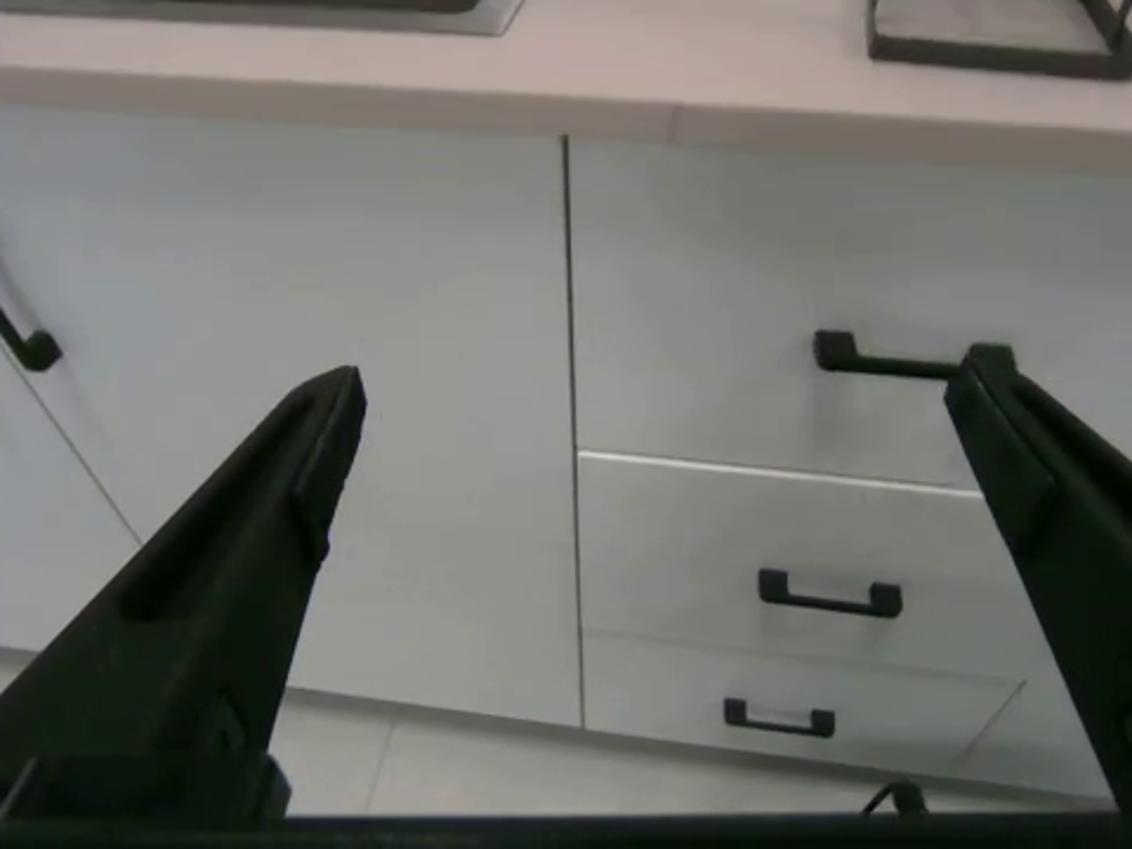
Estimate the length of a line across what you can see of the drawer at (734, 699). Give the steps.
Physical span ≈ 36.4 cm
Edges: (586, 682), (982, 729)
Span in the image = √((982 − 586)² + (729 − 682)²) = 399 px
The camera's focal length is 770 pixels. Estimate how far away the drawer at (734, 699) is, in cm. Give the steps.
Distance from the camera = focal length × physical span ÷ span in the image = 770 × 36.4 ÷ 399 = 70.2 cm
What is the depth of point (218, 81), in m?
0.373
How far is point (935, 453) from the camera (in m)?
0.481
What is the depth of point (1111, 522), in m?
0.092
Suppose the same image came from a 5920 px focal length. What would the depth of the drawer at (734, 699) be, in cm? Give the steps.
Distance from the camera = focal length × physical span ÷ span in the image = 5920 × 36.4 ÷ 399 = 540.1 cm
